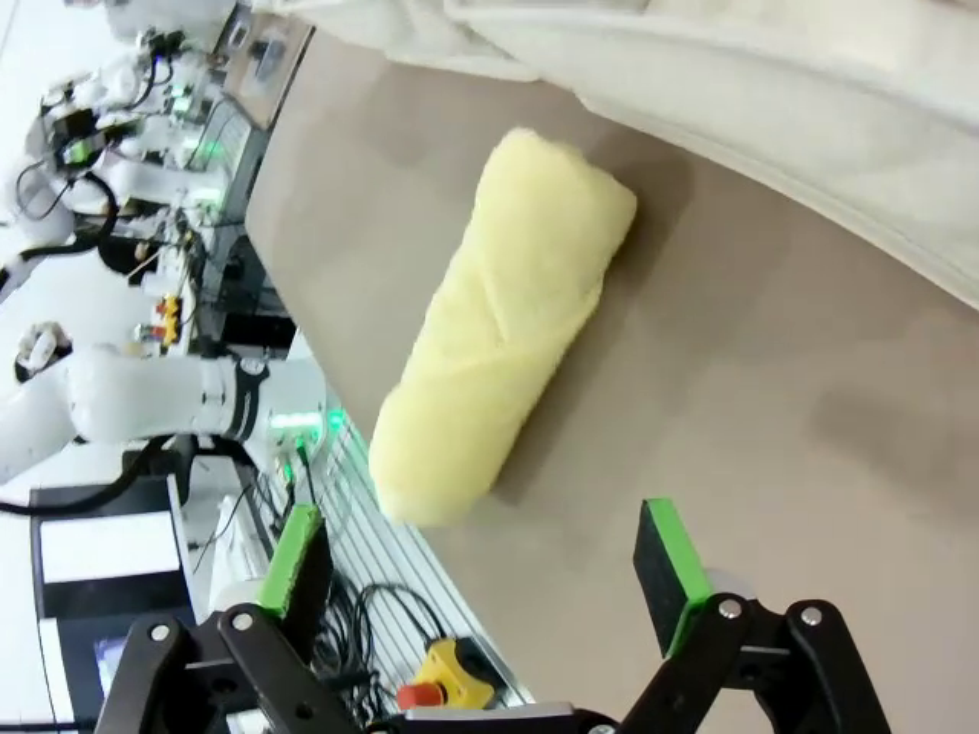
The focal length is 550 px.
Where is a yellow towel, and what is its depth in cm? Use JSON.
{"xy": [517, 291], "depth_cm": 26.1}
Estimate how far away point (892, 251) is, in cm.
17.6
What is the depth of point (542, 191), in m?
0.244
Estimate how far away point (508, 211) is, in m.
0.252
